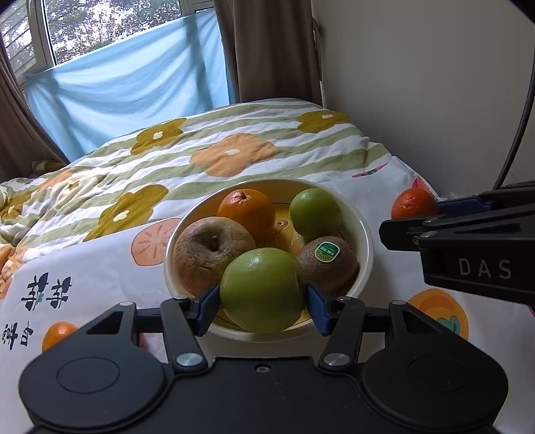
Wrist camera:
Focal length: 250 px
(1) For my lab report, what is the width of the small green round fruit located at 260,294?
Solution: roughly 44 millimetres
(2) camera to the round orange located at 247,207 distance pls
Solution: roughly 241 millimetres
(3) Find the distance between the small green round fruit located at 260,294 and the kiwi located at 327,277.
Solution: roughly 86 millimetres
